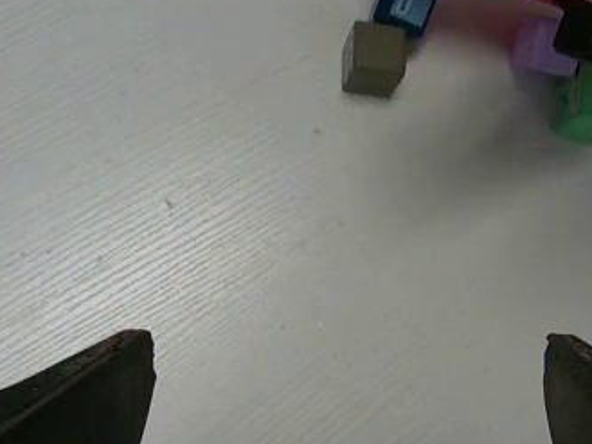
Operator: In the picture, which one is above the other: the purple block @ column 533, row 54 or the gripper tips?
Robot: the purple block @ column 533, row 54
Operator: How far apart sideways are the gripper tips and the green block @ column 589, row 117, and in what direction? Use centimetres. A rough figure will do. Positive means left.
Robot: -13
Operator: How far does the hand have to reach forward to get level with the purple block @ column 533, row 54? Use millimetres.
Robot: 282
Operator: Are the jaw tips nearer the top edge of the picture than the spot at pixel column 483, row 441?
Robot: yes
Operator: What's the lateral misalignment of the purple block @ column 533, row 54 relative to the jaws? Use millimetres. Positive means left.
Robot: -100
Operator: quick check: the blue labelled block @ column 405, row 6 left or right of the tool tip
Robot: right
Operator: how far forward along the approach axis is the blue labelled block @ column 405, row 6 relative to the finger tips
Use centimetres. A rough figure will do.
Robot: 28
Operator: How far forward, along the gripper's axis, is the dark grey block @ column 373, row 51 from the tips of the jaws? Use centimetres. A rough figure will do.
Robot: 25
